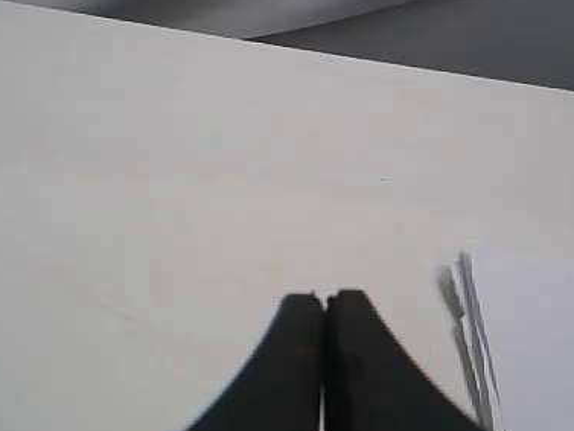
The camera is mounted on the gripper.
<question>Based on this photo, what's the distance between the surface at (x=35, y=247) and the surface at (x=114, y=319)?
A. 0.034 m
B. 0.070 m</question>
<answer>B</answer>
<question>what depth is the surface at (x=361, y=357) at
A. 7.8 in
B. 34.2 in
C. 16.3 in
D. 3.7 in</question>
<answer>D</answer>
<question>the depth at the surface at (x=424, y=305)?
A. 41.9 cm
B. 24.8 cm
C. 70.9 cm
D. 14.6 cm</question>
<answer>A</answer>
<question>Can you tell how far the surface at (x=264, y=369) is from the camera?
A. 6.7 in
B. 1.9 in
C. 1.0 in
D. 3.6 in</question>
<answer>D</answer>
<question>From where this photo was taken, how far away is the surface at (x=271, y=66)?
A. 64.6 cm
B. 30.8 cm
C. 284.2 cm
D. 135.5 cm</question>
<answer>A</answer>
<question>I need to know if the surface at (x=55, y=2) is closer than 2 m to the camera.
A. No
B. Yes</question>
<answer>B</answer>
